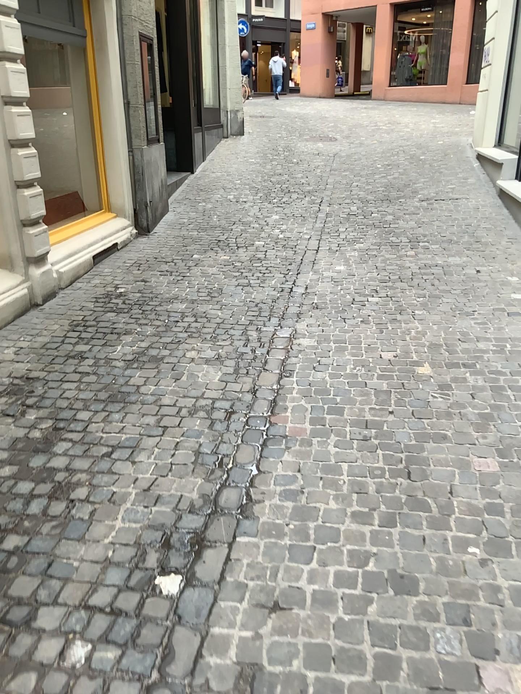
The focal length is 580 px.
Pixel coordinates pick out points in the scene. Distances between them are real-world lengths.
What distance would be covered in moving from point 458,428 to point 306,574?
4.06 ft

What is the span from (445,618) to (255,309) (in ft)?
9.64

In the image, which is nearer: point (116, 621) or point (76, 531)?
point (116, 621)

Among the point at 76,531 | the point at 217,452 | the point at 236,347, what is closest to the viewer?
the point at 76,531

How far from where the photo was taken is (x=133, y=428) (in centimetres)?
290

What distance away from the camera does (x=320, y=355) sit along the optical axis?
12.1ft

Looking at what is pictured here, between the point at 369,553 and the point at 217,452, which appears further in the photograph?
the point at 217,452

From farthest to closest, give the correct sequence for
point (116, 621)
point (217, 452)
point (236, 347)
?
point (236, 347)
point (217, 452)
point (116, 621)

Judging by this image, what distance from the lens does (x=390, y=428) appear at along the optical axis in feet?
9.42

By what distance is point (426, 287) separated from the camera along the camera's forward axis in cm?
482

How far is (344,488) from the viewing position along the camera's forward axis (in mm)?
2438

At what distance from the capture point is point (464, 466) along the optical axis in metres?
2.55

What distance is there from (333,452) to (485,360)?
1407 millimetres

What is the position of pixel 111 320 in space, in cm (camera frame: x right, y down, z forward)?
(-108, -14, 423)

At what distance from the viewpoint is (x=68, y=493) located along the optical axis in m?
2.42

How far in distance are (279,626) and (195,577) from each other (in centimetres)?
35

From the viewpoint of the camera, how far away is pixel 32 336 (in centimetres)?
398

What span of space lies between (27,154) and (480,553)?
398 cm

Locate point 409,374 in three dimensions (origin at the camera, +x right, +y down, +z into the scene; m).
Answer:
(0.89, 0.21, 3.42)

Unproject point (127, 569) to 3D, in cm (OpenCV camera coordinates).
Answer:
(-46, 81, 204)

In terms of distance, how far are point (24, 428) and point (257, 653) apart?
1738 millimetres

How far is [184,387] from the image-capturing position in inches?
130

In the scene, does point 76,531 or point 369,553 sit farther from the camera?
point 76,531
